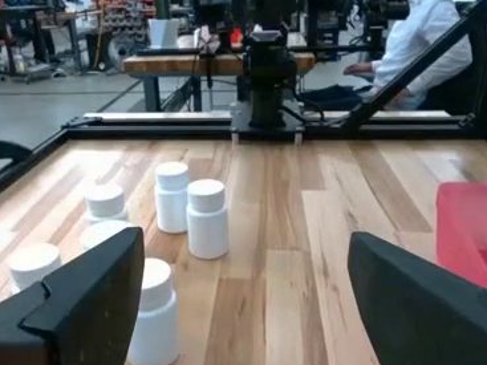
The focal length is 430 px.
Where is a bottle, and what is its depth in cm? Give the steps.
Position in the image: (206, 190)
Endpoints: (207, 179), (207, 258)
Apparent size = 258 - 179 = 79 px
Actual size ≈ 7.8 cm
Distance from the camera = focal length · actual size / apparent size = 430 · 7.8 / 79 = 42.5 cm
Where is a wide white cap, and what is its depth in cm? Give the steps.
Position in the image: (171, 173)
Endpoints: (155, 176), (189, 176)
Apparent size = 189 - 155 = 34 px
Actual size ≈ 3.5 cm
Distance from the camera = focal length · actual size / apparent size = 430 · 3.5 / 34 = 44.3 cm
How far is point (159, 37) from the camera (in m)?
1.977
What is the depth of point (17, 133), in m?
3.246
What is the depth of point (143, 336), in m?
0.290
